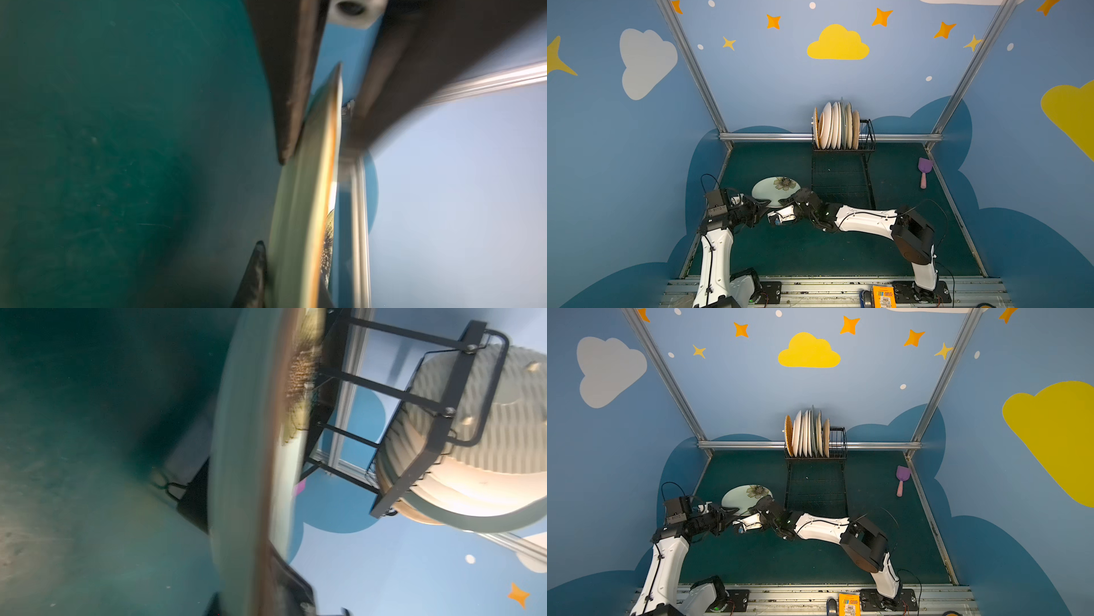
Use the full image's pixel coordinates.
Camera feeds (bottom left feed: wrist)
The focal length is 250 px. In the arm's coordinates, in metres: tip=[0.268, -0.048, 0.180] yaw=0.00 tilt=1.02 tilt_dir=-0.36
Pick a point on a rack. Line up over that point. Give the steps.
Rack: at (435, 426)
Going straight down, the gripper lands at: (24, 433)
Offset right in the picture ≈ 0.269 m
Offset up in the picture ≈ -0.066 m (measured in the arm's xy plane; from this camera angle, the point appears above the landing spot)
Picture right, in the arm's axes = (cos(yaw), sin(yaw)) = (cos(0.00), sin(0.00)) = (1.000, 0.000)
Picture up, in the arm's axes = (-sin(yaw), cos(yaw)) = (0.000, 1.000)
Move = offset right × picture right + offset up × picture up = 0.269 × (1.000, 0.000) + (-0.066) × (0.000, 1.000) = (0.269, -0.066) m
Goal = tip + move = (0.268, -0.048) + (0.269, -0.066) = (0.537, -0.114) m
Distance to move = √(0.269² + (-0.066)²) = 0.277 m
Lined up already (within 0.02 m)? 0.277 ≥ 0.02, so no
